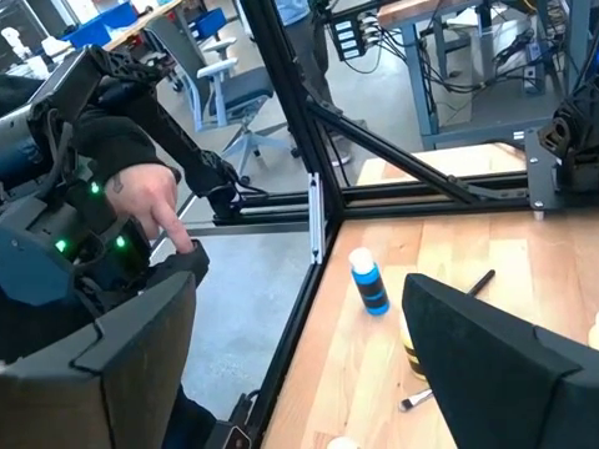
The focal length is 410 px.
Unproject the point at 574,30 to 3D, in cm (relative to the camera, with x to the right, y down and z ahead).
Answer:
(98.3, -69.7, 152.7)

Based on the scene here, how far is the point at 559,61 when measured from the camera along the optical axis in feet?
6.549

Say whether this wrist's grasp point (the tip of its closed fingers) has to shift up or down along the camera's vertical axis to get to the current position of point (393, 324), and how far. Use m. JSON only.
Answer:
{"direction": "down", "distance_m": 0.114}

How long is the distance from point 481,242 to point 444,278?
3.20 inches

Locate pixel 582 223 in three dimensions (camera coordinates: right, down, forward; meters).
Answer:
(0.374, -0.001, 0.568)

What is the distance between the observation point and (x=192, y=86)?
2.419 metres

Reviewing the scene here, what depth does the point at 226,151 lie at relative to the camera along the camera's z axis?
10.135ft

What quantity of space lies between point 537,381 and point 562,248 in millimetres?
570

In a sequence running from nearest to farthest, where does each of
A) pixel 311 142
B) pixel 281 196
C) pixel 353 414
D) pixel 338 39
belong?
pixel 353 414, pixel 311 142, pixel 281 196, pixel 338 39

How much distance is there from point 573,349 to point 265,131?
305.2cm

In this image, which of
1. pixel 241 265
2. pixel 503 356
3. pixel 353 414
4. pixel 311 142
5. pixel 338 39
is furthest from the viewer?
pixel 241 265

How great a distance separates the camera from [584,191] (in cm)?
57.0

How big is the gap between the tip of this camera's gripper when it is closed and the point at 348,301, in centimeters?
50.5

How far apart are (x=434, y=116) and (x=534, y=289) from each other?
5.121 feet

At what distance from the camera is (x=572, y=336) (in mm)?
462

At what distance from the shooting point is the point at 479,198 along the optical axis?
2.072 feet

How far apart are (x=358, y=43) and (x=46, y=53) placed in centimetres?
272.5

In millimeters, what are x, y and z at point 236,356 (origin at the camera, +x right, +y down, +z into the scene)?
(-259, 536, 1642)

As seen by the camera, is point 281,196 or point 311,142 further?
point 281,196

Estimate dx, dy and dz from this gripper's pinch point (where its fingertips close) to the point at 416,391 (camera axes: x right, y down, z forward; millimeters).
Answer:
(129, 170, 359)

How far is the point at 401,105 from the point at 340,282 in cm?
232.1

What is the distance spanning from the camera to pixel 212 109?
252.6 cm

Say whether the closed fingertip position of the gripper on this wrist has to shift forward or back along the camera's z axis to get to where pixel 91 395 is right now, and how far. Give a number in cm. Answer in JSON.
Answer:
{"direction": "back", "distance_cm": 5.6}

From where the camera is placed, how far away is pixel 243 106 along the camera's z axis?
8.441 feet

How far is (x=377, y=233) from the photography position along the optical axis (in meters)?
0.690

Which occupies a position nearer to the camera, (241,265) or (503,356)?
(503,356)

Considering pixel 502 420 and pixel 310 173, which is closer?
pixel 502 420
